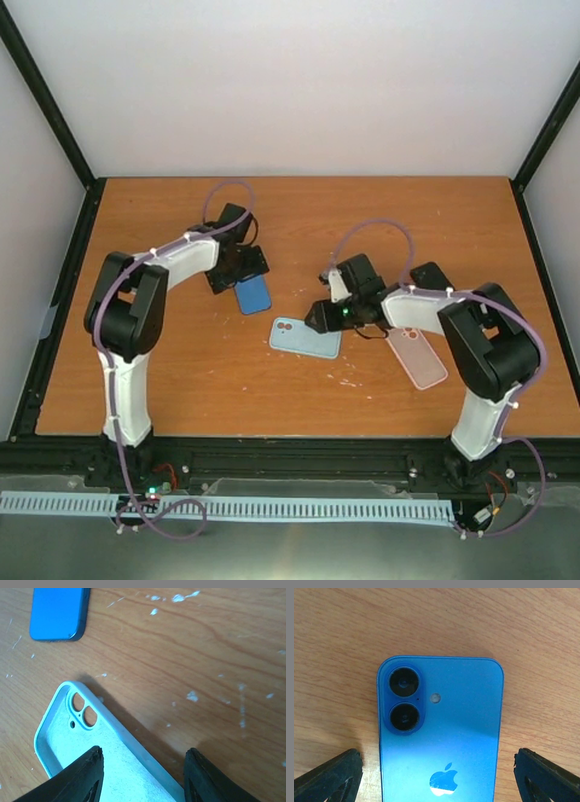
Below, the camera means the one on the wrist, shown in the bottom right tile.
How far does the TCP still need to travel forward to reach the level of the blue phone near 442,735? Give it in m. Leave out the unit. 0.008
